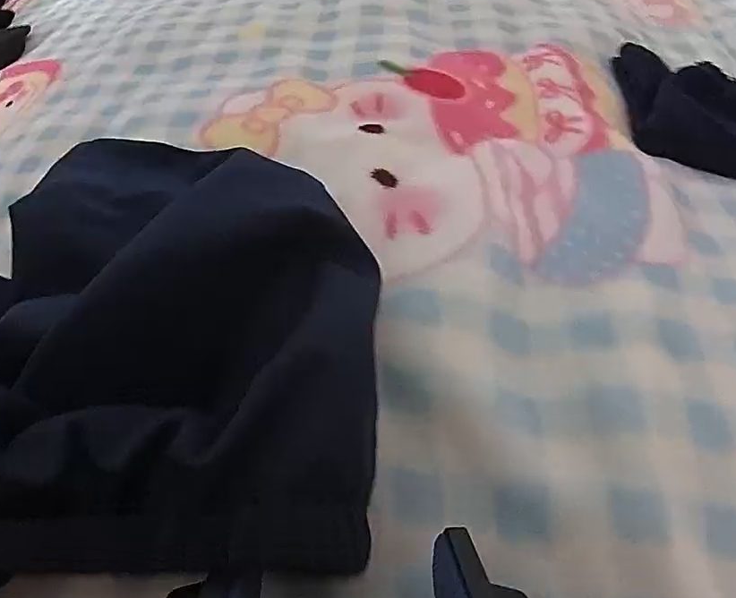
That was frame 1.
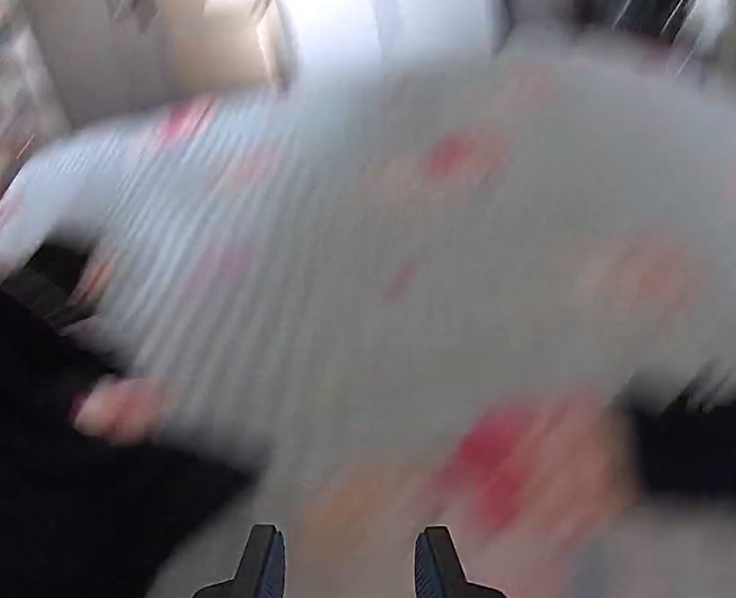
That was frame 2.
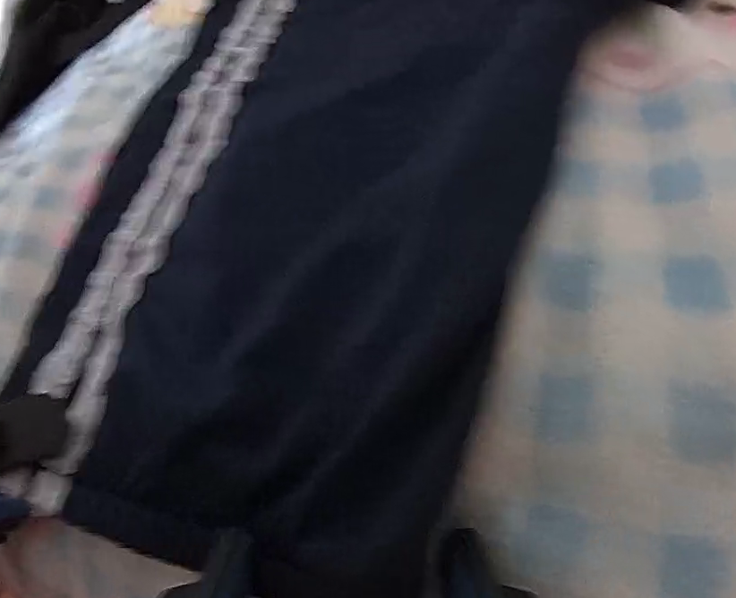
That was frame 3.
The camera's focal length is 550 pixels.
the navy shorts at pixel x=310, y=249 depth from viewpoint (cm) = 14
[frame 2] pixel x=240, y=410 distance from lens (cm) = 43
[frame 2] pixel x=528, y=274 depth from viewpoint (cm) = 54
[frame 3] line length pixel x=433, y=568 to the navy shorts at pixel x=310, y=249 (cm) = 8
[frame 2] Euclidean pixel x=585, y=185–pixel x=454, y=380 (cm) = 41
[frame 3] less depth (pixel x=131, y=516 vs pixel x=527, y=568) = pixel x=527, y=568
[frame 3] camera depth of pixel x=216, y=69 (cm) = 21
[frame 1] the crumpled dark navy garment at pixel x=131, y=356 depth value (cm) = 12
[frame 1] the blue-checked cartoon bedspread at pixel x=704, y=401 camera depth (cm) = 13
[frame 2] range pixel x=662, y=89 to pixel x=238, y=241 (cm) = 78
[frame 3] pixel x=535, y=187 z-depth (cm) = 13
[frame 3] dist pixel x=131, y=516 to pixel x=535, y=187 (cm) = 13
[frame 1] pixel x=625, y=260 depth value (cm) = 17
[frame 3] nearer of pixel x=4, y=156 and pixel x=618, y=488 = pixel x=618, y=488
